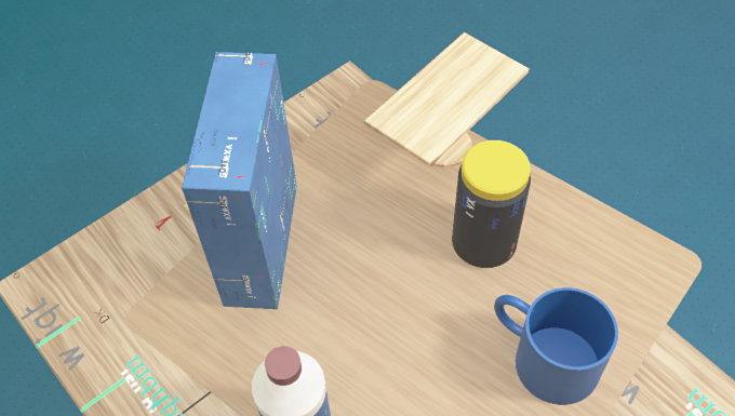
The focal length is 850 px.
| the box seen at (243,179) depth (from camera) (inches) | 28.5 |
| the spot at (151,111) observed depth (inches) | 73.2 |
| shallower of the jar seen at (490,203) and the spot at (438,8) | jar seen at (490,203) |
